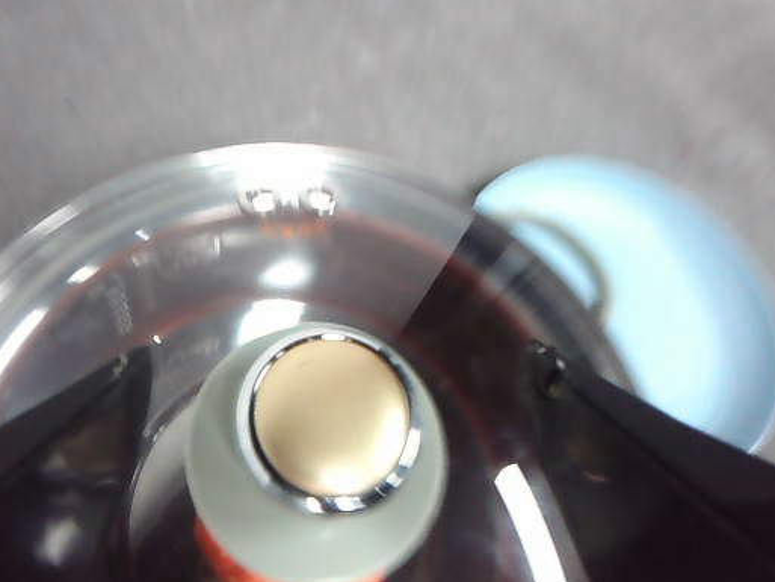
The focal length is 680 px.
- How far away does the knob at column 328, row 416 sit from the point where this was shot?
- 16.9 centimeters
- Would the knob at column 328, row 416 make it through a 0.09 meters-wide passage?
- yes
